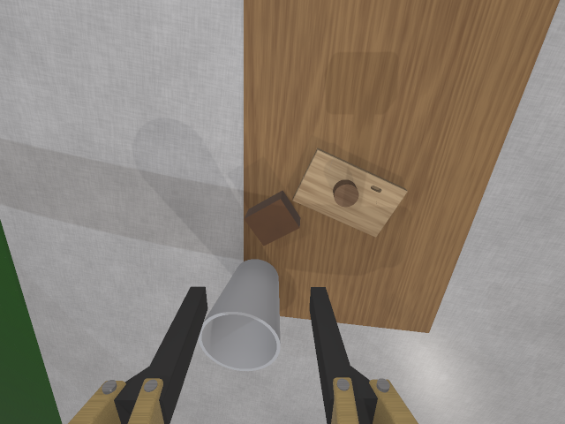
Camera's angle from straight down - 26°
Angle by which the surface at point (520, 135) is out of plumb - 90°
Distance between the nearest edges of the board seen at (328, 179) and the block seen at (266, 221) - 4 mm
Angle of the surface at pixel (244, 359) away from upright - 7°
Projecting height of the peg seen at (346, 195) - 13 mm
